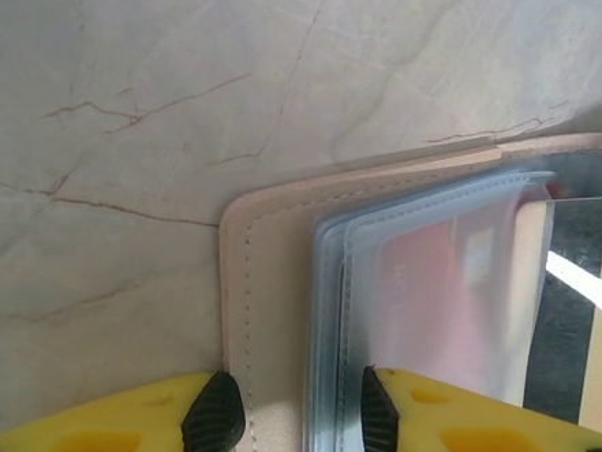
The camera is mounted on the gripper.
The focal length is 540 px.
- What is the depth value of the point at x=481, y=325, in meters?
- 0.109 m
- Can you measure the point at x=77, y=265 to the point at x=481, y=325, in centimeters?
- 7.7 cm
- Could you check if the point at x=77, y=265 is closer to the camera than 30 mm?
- no
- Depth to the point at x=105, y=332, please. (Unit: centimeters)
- 7.8 cm
